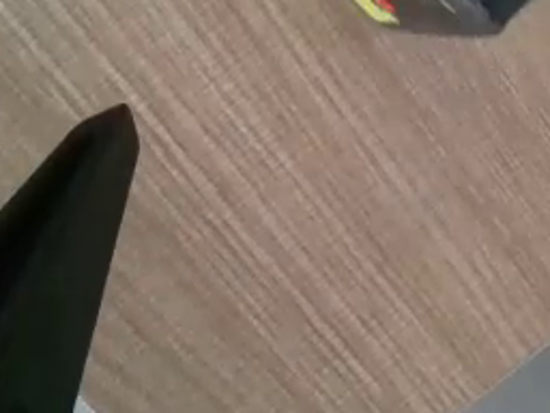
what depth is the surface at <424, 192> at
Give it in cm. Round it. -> 22 centimetres.
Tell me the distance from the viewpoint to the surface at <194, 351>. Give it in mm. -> 230 millimetres.
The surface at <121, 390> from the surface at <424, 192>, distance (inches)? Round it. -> 4 inches.
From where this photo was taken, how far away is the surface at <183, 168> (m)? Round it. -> 0.21 metres.
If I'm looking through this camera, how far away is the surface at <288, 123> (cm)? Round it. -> 21 centimetres.
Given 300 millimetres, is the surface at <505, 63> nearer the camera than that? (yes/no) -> Yes.
